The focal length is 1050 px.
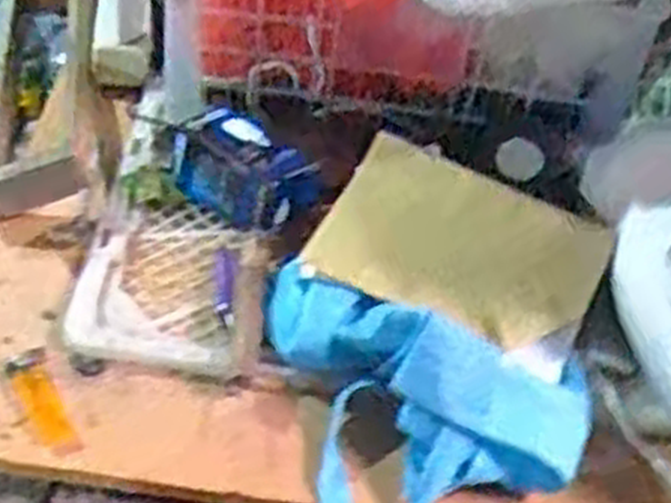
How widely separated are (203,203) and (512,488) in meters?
0.346

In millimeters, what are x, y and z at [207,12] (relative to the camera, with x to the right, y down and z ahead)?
(-107, -198, 881)

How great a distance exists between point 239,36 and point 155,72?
120 mm

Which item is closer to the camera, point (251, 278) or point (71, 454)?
point (71, 454)

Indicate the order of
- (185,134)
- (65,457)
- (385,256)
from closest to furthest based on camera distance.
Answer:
1. (65,457)
2. (385,256)
3. (185,134)

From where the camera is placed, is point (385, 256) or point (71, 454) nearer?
point (71, 454)

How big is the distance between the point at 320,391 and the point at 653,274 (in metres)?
0.252

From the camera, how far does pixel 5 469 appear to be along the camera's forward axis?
0.698 meters

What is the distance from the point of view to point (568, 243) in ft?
2.717

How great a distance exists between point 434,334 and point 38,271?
1.045 feet

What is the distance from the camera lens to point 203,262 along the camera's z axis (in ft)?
2.738

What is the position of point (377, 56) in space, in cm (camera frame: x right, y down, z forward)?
(3.5, -16.7, 90.9)

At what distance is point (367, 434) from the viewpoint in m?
0.743

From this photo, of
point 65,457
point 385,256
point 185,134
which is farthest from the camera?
point 185,134

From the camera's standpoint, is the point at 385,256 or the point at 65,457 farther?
the point at 385,256

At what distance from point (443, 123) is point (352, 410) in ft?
1.039

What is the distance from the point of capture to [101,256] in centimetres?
82.8

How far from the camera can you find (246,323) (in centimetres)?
78.7

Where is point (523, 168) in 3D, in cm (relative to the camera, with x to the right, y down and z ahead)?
(15.6, -6.9, 88.8)

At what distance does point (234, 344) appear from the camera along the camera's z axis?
0.768 m

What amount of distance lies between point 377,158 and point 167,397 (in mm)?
257

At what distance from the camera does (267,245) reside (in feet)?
2.779

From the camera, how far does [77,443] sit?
0.711 m
